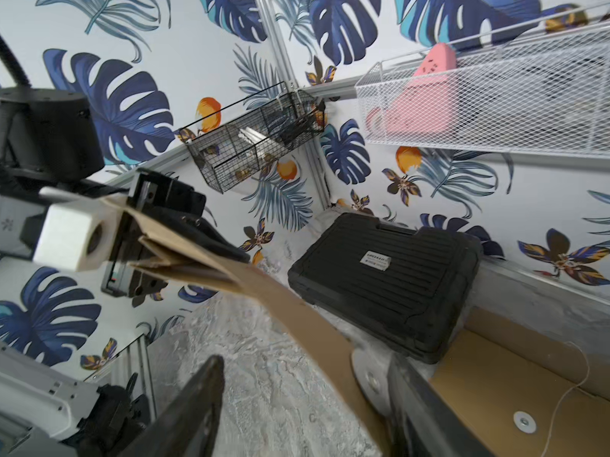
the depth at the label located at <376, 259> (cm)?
58.5 centimeters
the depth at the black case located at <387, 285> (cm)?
52.2 centimeters
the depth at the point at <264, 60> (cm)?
74.9 centimeters
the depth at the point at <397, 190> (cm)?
73.9 centimeters
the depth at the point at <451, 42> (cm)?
42.2 centimeters
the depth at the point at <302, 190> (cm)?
96.1 centimeters
